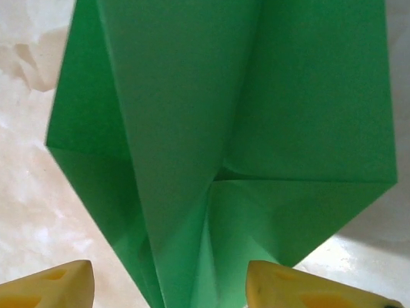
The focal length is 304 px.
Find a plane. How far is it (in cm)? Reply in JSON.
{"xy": [230, 127], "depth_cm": 9.5}
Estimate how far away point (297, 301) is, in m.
0.07
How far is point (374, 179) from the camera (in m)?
0.08
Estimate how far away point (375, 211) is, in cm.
9.7
